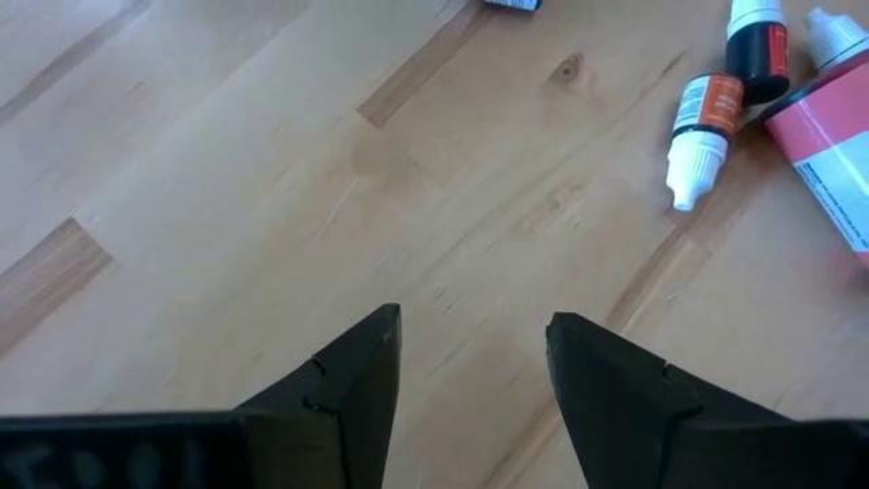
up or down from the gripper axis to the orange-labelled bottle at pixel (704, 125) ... up
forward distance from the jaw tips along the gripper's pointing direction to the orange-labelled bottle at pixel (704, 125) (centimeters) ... 5.7
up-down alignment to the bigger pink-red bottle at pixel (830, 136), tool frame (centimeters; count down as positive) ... -4.2
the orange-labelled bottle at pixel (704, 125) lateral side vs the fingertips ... right
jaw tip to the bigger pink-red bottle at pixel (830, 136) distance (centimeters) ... 13.2
